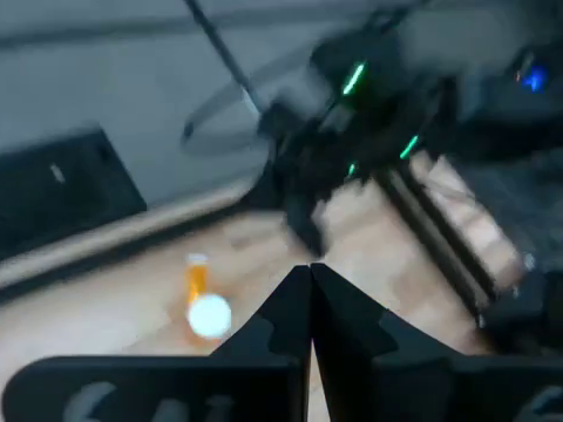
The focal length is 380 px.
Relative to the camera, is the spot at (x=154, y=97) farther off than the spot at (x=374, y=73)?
yes

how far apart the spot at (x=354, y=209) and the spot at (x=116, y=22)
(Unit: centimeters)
roughly 171.9 cm

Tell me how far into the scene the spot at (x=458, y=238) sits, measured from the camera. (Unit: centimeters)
About 65.9 cm from the camera.

